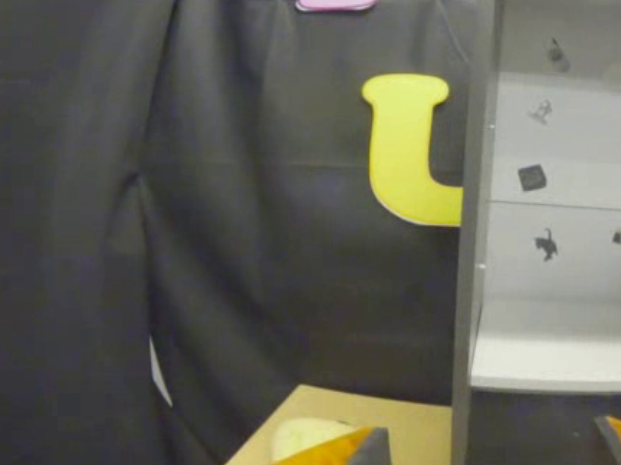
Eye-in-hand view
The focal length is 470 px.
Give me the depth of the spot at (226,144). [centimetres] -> Approx. 104.7 cm.
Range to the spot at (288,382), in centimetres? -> Approx. 112.5 cm.
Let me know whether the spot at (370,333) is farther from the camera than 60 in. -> No.
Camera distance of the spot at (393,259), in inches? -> Approx. 37.7 in.
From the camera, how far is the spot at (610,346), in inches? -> Approx. 18.4 in.
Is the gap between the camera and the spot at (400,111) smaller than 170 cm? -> Yes.
